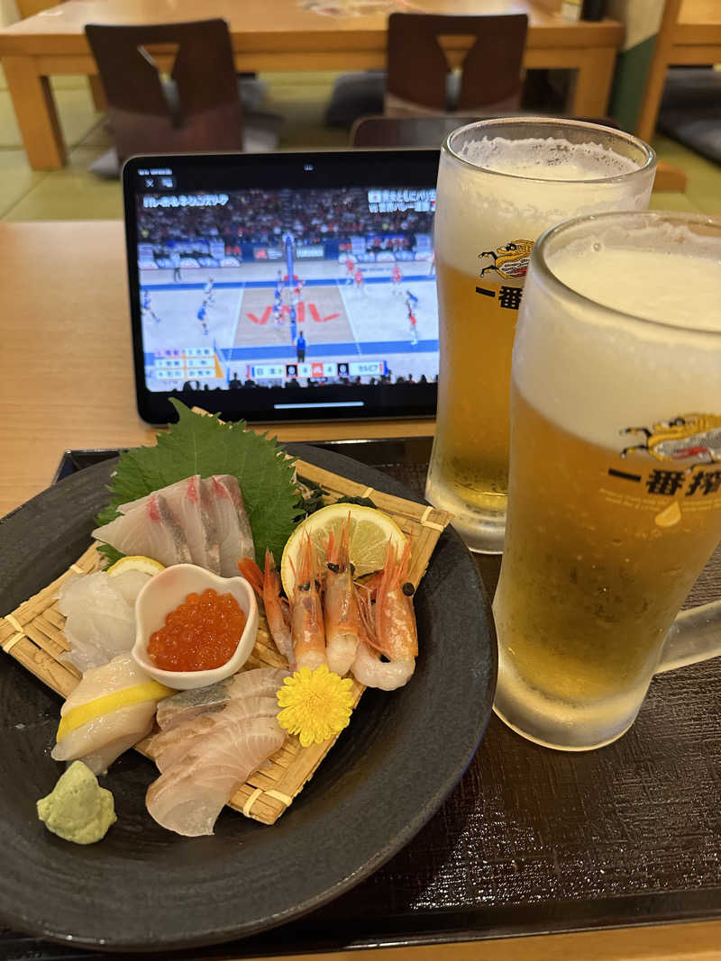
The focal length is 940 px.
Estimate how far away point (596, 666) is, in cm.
31.5
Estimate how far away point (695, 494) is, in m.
0.262
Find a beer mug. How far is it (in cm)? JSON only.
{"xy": [491, 278], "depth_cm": 33.3}
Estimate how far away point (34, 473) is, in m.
0.435
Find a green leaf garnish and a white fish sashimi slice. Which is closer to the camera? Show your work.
Green leaf garnish: at (205, 461), depth: about 38.6 cm
White fish sashimi slice: at (213, 773), depth: about 29.7 cm
Compare the depths: 29.7 < 38.6
Answer: white fish sashimi slice
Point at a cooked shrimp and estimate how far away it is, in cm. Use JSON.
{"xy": [341, 606], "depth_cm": 35.1}
